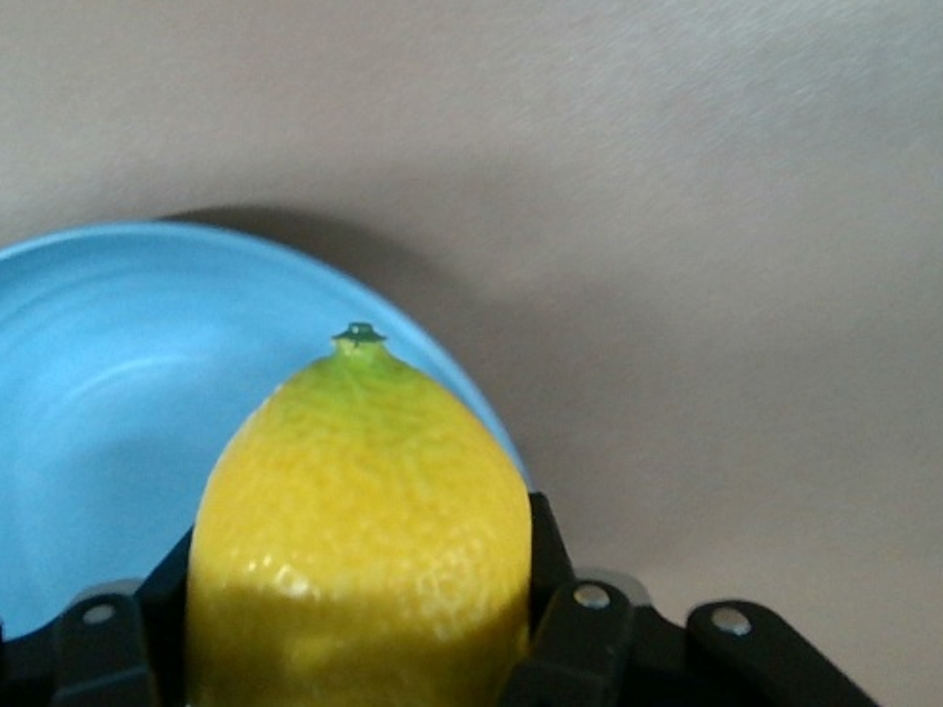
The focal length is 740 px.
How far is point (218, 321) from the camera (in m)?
0.192
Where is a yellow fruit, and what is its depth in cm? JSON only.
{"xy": [359, 561], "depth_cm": 10.2}
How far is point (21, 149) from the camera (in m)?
0.202
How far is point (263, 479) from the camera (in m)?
0.112
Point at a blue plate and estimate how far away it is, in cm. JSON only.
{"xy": [21, 443], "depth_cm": 20.3}
